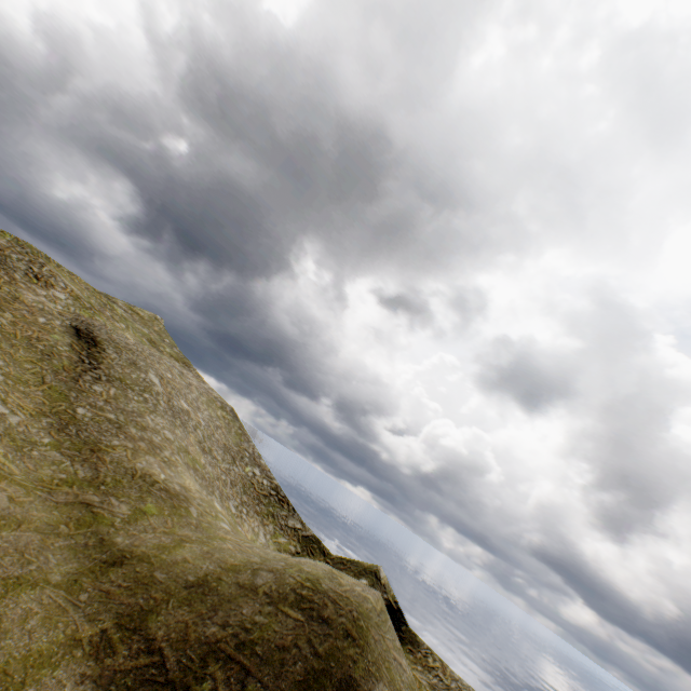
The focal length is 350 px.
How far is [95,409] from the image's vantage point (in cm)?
2467

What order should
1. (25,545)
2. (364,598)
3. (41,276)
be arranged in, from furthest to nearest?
(41,276), (364,598), (25,545)

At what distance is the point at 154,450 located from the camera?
2573 centimetres

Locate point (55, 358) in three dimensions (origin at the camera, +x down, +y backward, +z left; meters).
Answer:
(1.04, -26.72, 22.42)

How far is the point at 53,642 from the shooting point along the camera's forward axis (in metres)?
11.0

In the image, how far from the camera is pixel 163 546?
1691 cm

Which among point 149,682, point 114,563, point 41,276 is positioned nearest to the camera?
point 149,682

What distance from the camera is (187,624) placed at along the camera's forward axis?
13219 mm

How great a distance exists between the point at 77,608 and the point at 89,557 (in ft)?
9.43

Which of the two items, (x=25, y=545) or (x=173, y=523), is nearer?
(x=25, y=545)

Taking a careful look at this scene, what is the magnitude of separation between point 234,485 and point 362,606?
2534 centimetres

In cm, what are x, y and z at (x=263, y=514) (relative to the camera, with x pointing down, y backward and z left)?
(1923, -3931, 928)

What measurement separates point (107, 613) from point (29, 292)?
32.5 m

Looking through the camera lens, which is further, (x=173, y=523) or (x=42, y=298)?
(x=42, y=298)

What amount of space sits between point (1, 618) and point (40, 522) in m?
4.99

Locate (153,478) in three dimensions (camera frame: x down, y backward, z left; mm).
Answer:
(8479, -21969, 12186)

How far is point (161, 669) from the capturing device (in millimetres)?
11594

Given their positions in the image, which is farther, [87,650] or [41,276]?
[41,276]

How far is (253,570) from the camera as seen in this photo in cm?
1677

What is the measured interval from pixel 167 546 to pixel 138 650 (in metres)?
5.40

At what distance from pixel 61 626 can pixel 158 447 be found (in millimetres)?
15897

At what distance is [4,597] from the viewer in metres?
11.3

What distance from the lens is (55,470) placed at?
1838 centimetres
